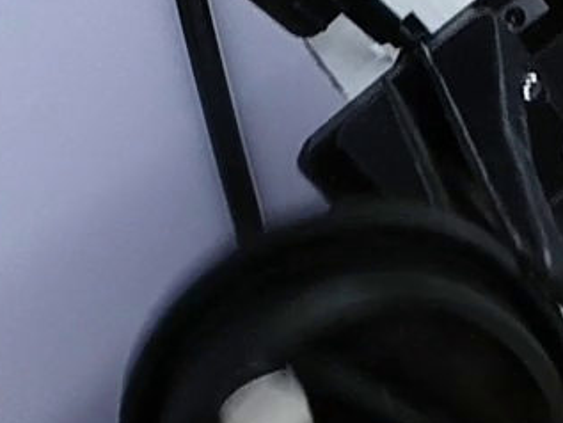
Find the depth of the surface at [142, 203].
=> 0.708 metres
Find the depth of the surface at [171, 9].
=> 0.741 metres
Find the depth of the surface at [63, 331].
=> 0.601 metres
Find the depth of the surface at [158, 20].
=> 0.724 metres
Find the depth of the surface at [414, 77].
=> 0.146 metres
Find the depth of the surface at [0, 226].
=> 0.544 metres
